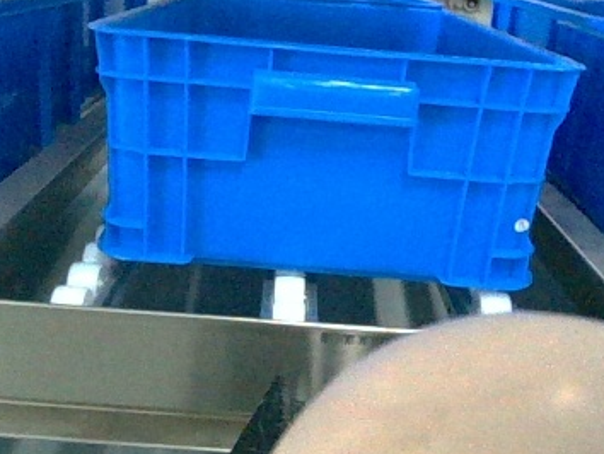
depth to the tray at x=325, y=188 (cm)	46.1
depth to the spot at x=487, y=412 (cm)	7.4
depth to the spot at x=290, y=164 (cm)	45.3
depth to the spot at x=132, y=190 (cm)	46.0
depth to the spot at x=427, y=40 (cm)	82.7
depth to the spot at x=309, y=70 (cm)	42.4
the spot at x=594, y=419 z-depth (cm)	7.3
